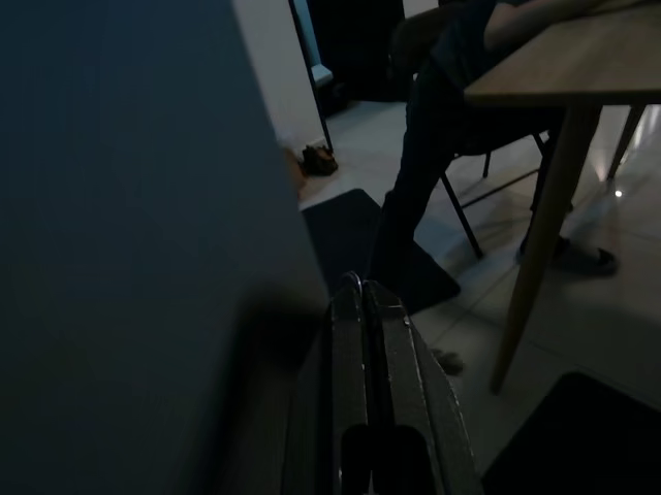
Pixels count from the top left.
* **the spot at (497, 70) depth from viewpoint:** 69 cm
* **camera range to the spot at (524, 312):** 83 cm
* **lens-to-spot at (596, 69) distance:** 57 cm
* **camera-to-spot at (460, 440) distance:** 7 cm
